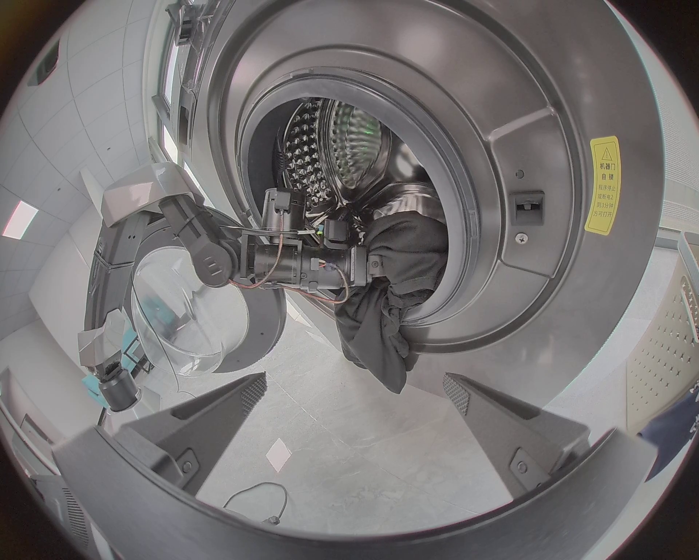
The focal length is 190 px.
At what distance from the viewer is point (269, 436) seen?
0.502 meters

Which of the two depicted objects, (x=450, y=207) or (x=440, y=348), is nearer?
(x=450, y=207)

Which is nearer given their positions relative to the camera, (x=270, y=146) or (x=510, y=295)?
(x=510, y=295)

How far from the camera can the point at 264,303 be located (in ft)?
1.261

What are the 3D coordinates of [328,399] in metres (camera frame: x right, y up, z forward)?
(-0.067, -0.383, 0.543)

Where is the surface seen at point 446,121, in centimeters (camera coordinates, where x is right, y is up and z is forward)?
(5.6, 9.1, 8.2)

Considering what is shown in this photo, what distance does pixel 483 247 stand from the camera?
0.397 ft

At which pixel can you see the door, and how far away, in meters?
(182,314), 0.283 meters

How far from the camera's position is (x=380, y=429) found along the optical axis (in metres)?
0.408

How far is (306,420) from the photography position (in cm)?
50.9

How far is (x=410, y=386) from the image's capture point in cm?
46.4

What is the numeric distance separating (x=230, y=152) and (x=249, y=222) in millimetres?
150

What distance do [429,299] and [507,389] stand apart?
213 mm

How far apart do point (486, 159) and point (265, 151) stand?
25.6 cm

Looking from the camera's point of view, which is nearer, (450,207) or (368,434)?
(450,207)

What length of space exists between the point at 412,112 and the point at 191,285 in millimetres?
392

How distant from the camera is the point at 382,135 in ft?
1.136

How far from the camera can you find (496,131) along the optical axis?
6.9cm
